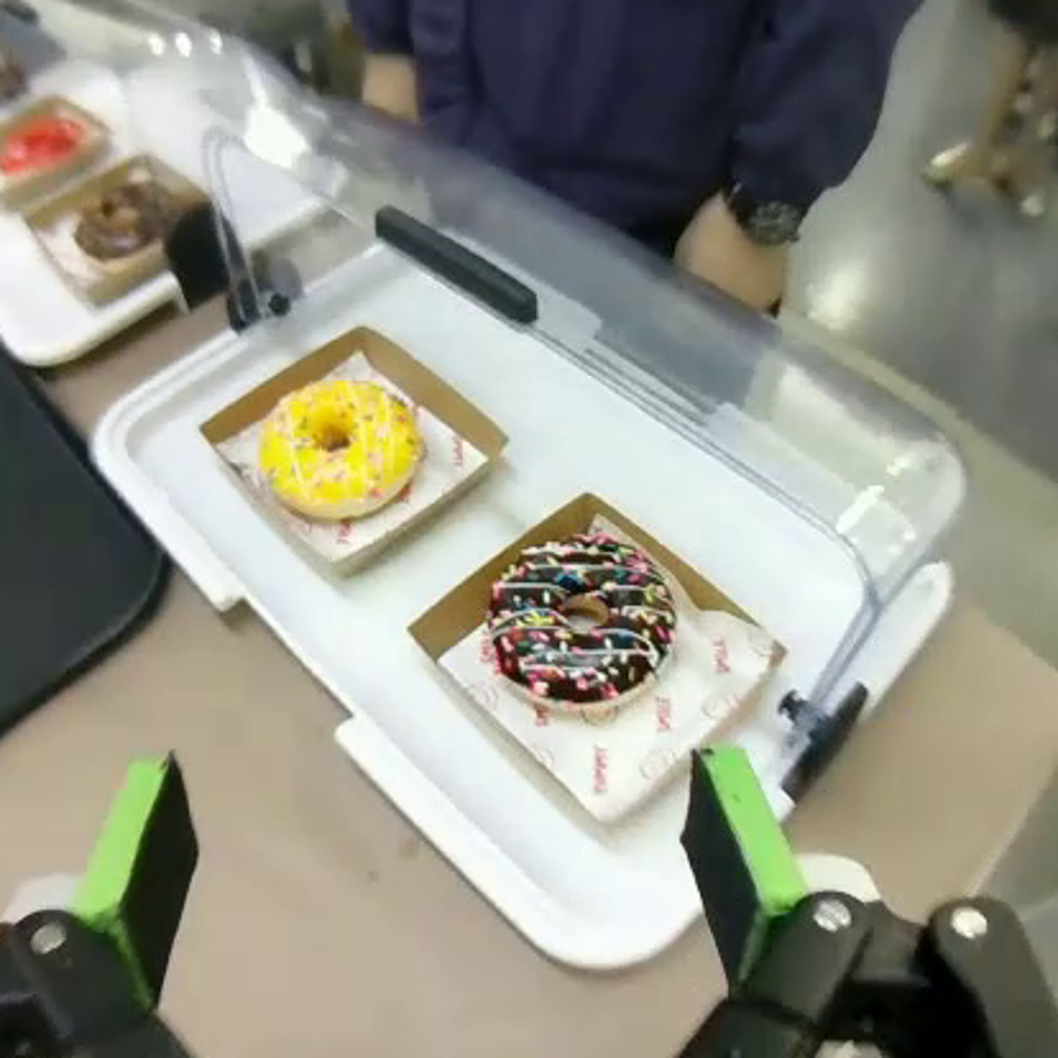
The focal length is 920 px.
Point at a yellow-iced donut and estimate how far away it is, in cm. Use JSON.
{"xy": [338, 451], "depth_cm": 52.4}
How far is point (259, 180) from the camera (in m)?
0.56
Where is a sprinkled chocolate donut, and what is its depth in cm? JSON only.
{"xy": [583, 617], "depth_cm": 47.3}
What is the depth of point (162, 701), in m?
0.46
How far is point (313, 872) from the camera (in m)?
0.41
